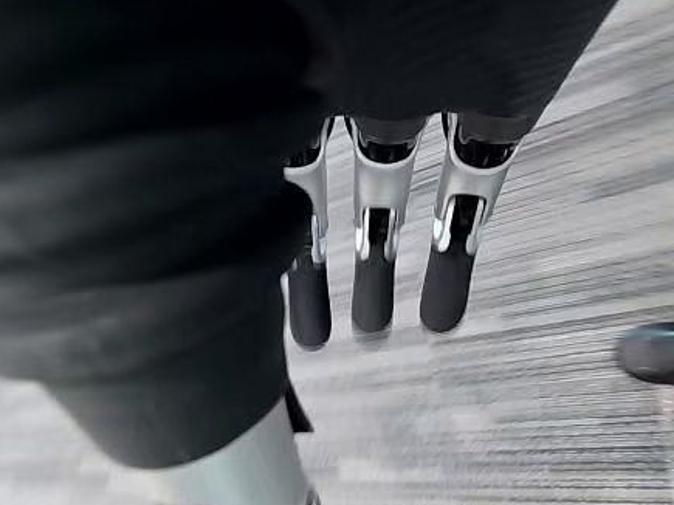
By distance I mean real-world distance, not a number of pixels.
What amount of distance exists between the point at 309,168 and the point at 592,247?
21.50 inches

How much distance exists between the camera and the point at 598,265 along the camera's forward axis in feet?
1.833

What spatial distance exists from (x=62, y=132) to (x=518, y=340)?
0.620 meters

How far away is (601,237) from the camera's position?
563mm

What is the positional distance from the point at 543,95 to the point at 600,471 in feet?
1.888

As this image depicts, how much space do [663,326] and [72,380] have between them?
0.609 m

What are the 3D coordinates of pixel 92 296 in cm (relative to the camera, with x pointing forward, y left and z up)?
(5.6, 2.9, -0.5)

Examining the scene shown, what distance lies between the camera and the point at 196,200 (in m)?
0.053

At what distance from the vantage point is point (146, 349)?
60 millimetres

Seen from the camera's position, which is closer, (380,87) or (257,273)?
(257,273)

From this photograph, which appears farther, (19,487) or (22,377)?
(19,487)

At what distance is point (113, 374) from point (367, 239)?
0.096 metres

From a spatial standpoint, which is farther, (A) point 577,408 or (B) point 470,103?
(A) point 577,408

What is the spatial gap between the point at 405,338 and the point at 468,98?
1.963 ft

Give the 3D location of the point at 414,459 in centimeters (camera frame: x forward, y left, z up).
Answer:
(64.0, -11.0, -29.2)

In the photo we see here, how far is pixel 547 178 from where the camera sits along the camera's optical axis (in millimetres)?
607

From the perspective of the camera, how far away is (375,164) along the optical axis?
0.433 feet

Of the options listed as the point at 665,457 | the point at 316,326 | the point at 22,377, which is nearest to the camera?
the point at 22,377

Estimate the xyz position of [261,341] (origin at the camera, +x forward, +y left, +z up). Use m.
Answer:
(0.071, 0.011, -0.014)

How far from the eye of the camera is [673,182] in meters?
0.536

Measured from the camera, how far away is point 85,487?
1.073 m

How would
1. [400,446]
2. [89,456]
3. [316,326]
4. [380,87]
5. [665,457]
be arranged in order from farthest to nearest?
[89,456]
[400,446]
[665,457]
[316,326]
[380,87]

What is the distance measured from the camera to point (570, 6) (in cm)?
7.5
